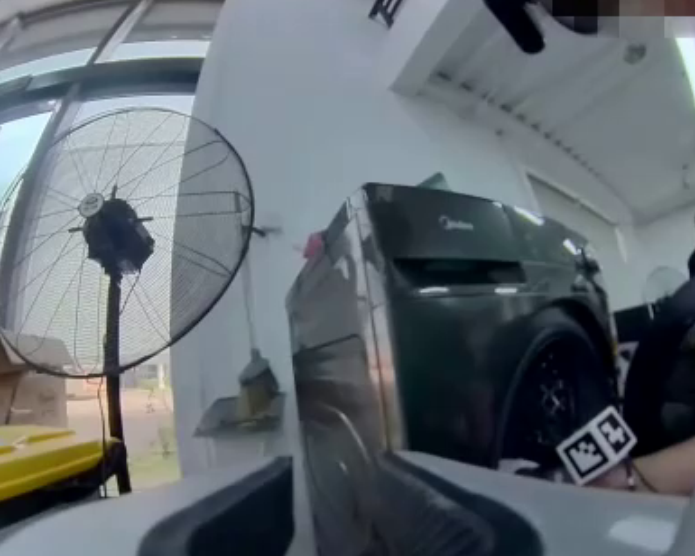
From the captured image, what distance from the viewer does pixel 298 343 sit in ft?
1.956

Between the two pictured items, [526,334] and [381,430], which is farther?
[526,334]

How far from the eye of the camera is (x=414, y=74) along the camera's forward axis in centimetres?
165.9

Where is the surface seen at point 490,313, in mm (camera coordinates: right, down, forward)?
(161, 36, 289)

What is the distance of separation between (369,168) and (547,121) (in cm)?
237.7

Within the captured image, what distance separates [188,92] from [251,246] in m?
1.500

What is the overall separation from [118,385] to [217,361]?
0.335m

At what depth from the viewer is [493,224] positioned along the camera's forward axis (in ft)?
1.102

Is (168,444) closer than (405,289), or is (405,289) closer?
(405,289)

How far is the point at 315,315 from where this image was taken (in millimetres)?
468

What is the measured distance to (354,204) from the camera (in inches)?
12.09

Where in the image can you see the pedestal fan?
(123, 235)

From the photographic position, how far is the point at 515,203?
1.919m

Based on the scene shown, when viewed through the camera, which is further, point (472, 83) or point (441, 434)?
point (472, 83)

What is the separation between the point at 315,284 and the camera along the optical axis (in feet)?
1.519

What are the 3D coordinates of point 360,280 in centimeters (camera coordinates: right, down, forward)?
(1.4, 0.3, 30.4)

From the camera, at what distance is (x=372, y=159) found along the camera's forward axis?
4.658 ft

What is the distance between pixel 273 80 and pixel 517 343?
5.621ft
